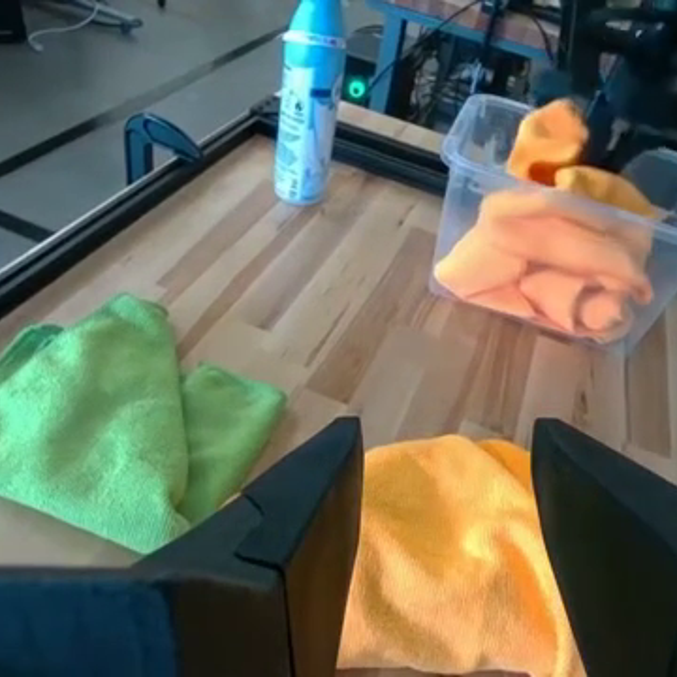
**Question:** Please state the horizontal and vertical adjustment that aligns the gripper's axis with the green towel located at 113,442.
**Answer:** 0.189m left and 0.132m down

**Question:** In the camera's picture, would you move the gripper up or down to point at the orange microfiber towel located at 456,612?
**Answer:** Down

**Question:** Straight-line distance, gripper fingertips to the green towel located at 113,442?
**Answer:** Roughly 0.331m

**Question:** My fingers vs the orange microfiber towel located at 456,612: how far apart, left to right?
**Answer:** 0.020m right

